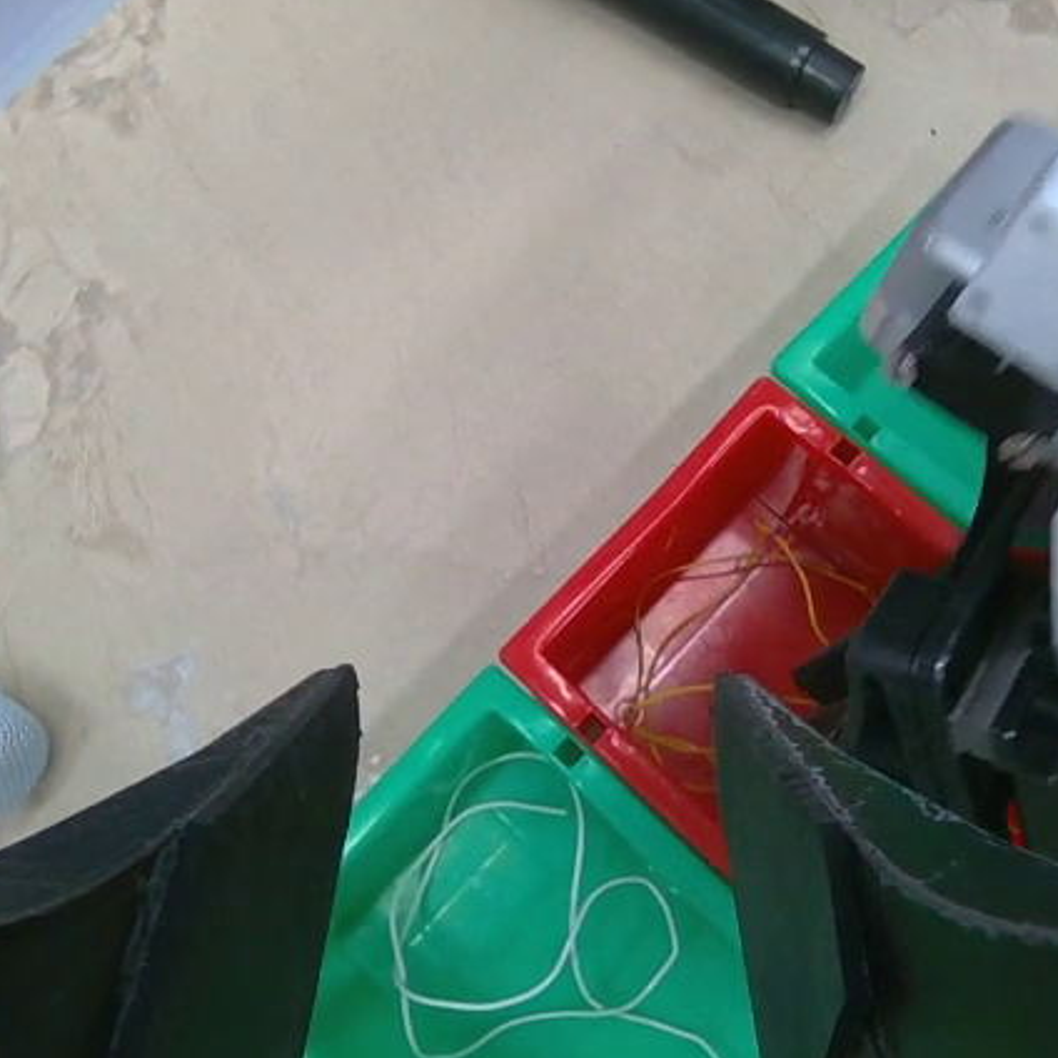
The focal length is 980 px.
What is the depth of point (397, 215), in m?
0.408
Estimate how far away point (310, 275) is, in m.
0.403
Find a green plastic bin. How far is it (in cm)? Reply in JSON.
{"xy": [495, 924], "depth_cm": 33.6}
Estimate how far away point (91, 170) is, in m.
0.421
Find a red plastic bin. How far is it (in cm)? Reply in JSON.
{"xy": [772, 540], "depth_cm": 36.1}
